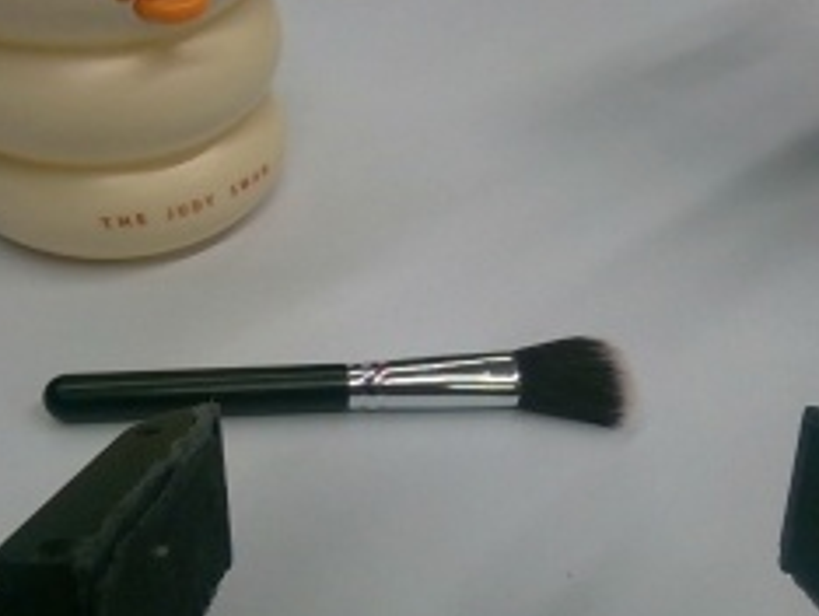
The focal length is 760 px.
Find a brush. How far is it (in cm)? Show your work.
Pixel: (558, 376)
Opposite edges: (61, 377), (621, 381)
Apparent size = √((621 − 61)² + (381 − 377)²) = 560 px
True size ≈ 14.7 cm
Distance = focal length × true size ÷ apparent size = 760 × 14.7 ÷ 560 = 19.9 cm
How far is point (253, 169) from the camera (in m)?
0.227
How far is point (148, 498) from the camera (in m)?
0.074
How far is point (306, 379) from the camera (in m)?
0.197
